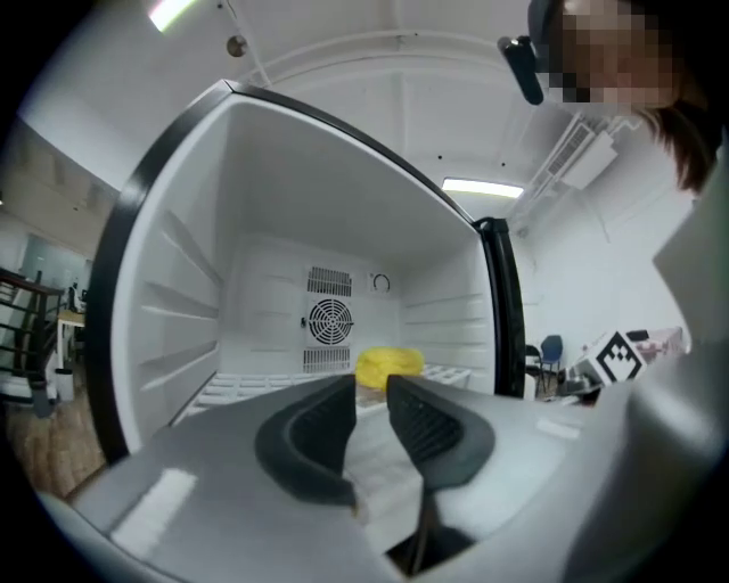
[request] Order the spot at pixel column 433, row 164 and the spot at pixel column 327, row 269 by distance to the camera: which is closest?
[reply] The spot at pixel column 327, row 269.
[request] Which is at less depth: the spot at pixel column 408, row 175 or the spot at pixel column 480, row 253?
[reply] The spot at pixel column 408, row 175.
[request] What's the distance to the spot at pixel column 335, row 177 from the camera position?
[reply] 16.7 cm.
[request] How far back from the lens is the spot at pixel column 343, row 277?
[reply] 34.1 cm.
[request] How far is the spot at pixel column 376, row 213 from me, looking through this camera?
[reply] 23.0 cm.
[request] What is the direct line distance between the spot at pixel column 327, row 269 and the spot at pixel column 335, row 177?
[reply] 18.3 cm.
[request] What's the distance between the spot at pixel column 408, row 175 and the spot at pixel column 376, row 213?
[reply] 7.2 cm.
